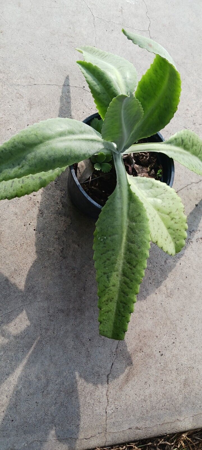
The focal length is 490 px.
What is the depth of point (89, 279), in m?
0.993
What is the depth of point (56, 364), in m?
0.936
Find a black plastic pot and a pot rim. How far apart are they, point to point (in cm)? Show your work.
Black plastic pot: pixel (89, 202), depth ≈ 85.0 cm
Pot rim: pixel (82, 190), depth ≈ 85.1 cm
Offset across the image ≈ 2.4 cm
Depth offset = 85.1 - 85.0 = 0.1 cm
Total distance = sqrt(offset across the image^2 + depth offset^2) = sqrt(2.4^2 + 0.1^2) = 2.4 cm
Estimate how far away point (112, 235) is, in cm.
75.8
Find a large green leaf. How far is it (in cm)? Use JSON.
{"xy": [120, 254], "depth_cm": 74.9}
